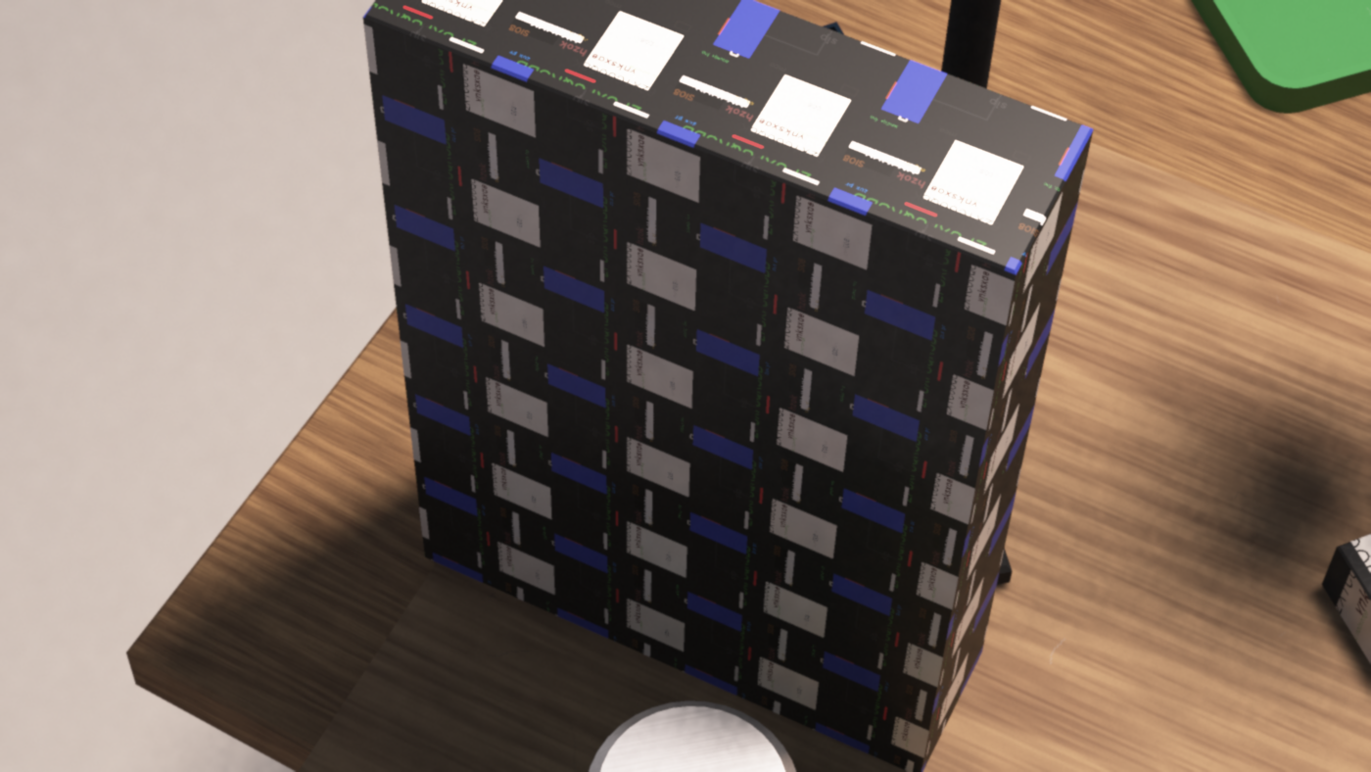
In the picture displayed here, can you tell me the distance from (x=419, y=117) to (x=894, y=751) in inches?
12.01

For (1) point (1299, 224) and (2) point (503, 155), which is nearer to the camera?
(2) point (503, 155)

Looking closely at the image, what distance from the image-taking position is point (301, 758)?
1.011m

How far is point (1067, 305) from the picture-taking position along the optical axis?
111.4 centimetres

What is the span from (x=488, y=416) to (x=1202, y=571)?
28.4 cm

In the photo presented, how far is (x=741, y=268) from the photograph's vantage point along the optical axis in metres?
0.807

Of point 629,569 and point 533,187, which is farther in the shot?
point 629,569

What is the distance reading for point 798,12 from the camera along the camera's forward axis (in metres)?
1.200

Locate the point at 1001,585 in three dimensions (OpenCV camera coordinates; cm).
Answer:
(11.6, 7.3, 104.1)

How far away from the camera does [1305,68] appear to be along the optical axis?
118.4 cm

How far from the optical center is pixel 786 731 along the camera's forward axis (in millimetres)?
1006

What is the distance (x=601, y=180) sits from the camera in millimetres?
805

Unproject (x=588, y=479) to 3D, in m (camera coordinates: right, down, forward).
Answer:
(-0.032, 0.031, 0.942)

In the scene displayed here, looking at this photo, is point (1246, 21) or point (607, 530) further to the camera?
point (1246, 21)

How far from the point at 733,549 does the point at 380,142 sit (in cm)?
18.8

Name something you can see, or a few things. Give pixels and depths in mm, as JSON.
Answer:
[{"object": "box", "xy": [722, 336], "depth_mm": 838}]

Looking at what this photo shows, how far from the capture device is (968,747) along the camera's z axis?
100.3 centimetres

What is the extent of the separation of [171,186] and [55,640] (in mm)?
392
